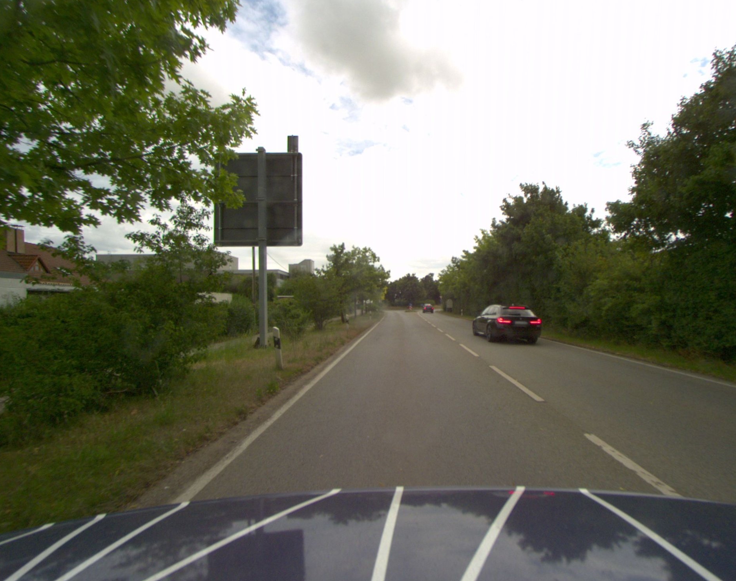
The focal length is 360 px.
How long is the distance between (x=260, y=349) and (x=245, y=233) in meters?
4.56

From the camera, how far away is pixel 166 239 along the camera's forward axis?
273 inches

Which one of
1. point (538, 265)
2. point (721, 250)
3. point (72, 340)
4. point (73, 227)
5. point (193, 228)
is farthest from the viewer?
point (538, 265)

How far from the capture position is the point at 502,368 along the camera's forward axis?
315 inches

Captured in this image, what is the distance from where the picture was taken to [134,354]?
5.42m

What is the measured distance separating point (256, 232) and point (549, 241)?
1291cm

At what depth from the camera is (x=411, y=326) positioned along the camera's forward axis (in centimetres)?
2378

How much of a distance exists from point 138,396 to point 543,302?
18323 millimetres

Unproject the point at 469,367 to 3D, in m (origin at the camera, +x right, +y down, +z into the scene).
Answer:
(2.47, 1.86, 8.27)

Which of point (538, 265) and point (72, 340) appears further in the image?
point (538, 265)

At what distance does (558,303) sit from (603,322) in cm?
336

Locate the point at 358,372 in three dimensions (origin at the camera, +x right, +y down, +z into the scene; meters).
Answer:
(-0.18, 2.04, 8.82)

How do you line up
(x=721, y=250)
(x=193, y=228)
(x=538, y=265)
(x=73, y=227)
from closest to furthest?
(x=73, y=227), (x=193, y=228), (x=721, y=250), (x=538, y=265)

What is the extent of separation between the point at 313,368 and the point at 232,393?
265cm

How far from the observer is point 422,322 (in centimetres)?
2687

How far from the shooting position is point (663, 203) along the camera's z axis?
332 inches

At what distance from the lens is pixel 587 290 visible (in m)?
12.5

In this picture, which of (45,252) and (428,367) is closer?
(45,252)

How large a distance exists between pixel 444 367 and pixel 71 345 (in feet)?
23.3

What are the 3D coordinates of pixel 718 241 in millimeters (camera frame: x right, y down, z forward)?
(8650, -1227, 8088)

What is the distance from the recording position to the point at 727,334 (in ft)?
25.9

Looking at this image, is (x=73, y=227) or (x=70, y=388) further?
(x=70, y=388)

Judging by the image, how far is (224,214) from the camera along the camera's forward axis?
5818 mm
